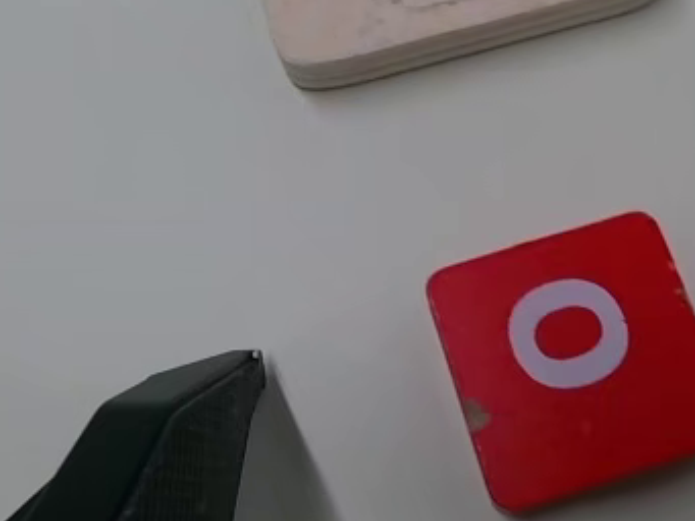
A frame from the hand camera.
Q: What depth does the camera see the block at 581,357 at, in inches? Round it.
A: Looks like 4 inches.
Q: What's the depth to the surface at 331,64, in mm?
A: It's about 115 millimetres away.
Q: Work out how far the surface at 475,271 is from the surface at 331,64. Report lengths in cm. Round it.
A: Roughly 4 centimetres in a straight line.
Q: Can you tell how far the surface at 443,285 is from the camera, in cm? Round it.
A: Estimated at 10 centimetres.
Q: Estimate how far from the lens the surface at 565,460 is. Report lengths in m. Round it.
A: About 0.09 metres from the camera.
